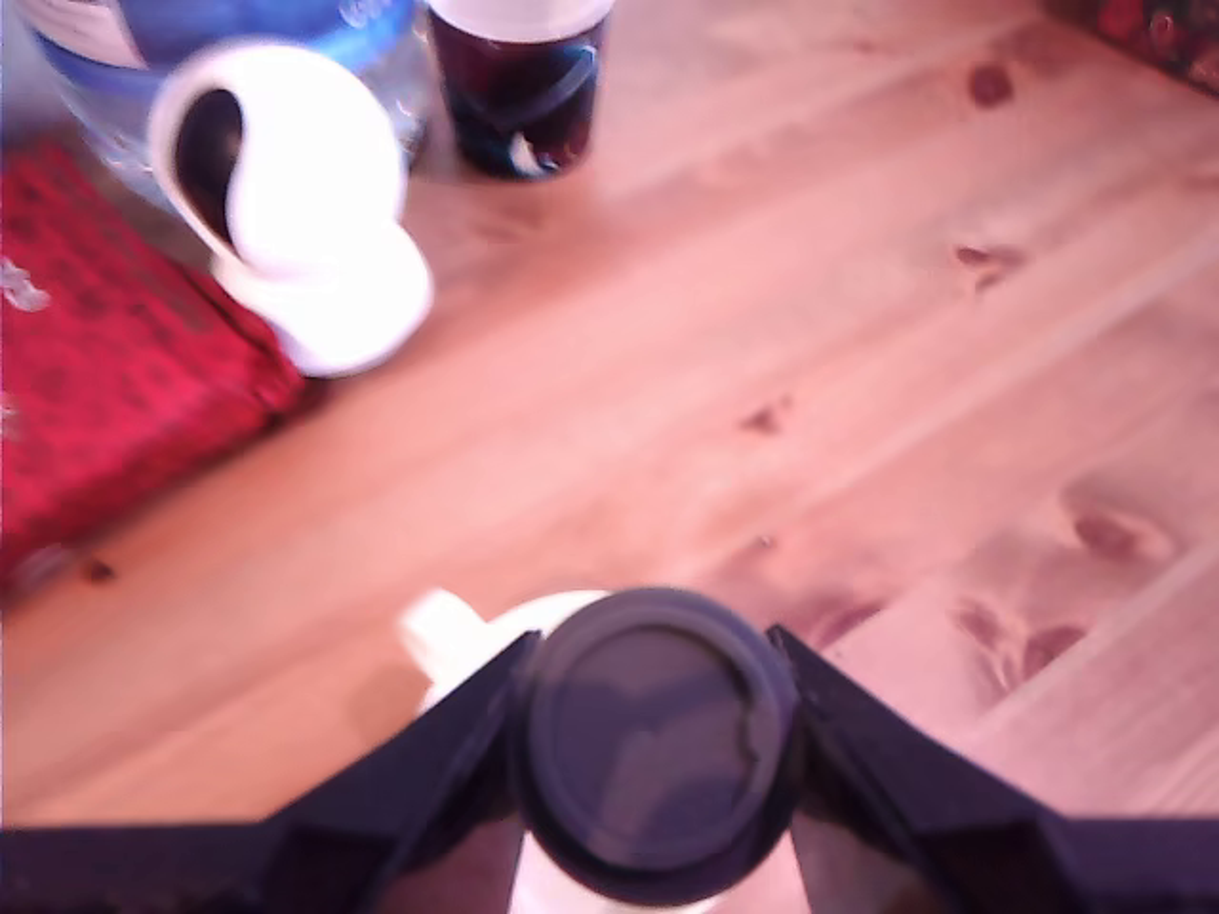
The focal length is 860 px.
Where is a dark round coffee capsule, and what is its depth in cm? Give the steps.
Location: (654, 762)
Edges: (511, 746), (795, 746)
Span in the image = 795 - 511 = 284 px
Real span ~ 3.1 cm
Distance from the camera = focal length * real span / span in the image = 860 * 3.1 / 284 = 9.4 cm
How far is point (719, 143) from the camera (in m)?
0.440
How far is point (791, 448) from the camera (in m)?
0.343
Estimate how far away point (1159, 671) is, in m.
0.299
